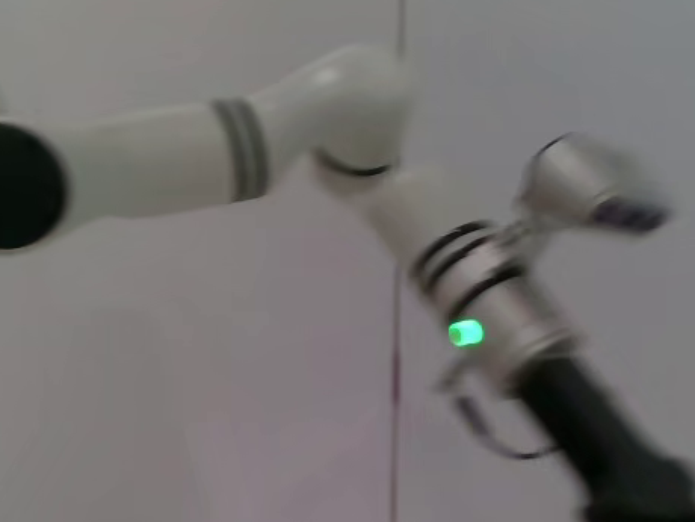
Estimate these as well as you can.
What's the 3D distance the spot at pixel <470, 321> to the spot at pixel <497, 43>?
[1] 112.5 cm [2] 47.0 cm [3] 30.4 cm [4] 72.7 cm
[3]
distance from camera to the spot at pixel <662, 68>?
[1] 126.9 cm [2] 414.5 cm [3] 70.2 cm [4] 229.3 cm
[3]
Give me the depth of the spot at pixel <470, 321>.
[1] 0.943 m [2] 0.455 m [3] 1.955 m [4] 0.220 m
[2]
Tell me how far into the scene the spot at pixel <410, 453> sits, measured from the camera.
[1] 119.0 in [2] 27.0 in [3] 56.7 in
[2]
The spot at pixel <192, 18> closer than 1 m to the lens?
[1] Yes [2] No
[1]
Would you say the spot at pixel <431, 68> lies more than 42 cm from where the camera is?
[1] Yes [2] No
[1]
